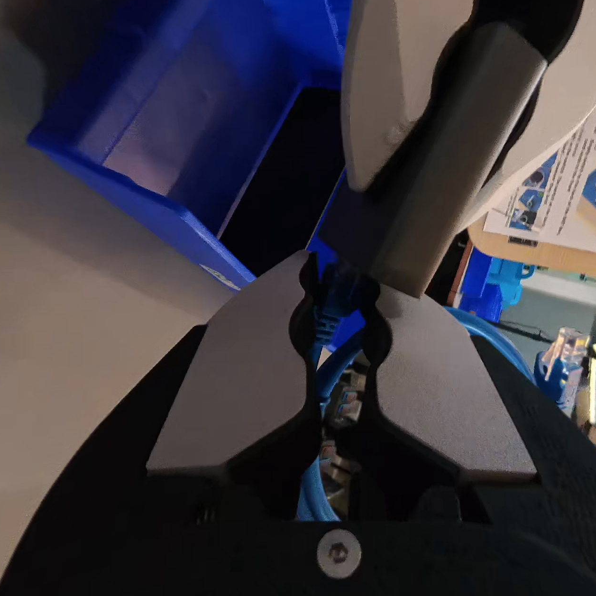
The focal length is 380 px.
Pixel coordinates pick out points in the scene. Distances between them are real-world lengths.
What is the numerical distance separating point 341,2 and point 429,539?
12.18 inches

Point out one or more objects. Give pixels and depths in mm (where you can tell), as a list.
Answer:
- tabletop (35,325): 222 mm
- black adapter block (444,155): 79 mm
- cable (319,493)
- blue bin (191,109): 257 mm

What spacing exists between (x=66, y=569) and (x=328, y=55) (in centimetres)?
33.5

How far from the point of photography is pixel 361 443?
0.081m

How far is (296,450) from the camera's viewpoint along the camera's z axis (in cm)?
7.2

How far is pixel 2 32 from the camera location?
0.564 feet

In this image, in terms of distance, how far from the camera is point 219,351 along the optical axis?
0.301 ft

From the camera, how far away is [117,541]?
0.059 metres

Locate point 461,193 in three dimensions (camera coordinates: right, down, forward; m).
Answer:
(0.037, -0.024, 0.081)

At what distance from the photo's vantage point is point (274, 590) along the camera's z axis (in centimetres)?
4.8

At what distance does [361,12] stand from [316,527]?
0.319 feet

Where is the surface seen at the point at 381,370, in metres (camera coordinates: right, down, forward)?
(0.019, 0.016, 0.082)

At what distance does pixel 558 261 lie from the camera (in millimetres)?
496

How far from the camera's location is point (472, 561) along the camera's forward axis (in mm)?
47
